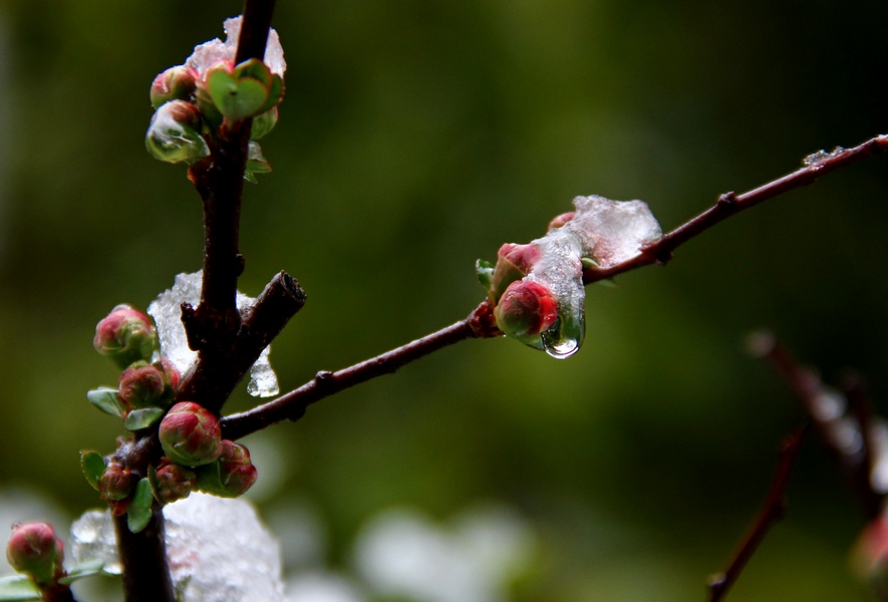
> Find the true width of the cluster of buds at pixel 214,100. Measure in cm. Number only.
2.0
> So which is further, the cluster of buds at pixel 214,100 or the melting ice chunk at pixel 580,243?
melting ice chunk
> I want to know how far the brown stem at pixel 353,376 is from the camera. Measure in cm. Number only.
16.6
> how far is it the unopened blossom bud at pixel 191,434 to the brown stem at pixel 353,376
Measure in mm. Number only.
23
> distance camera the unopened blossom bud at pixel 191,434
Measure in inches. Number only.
6.1
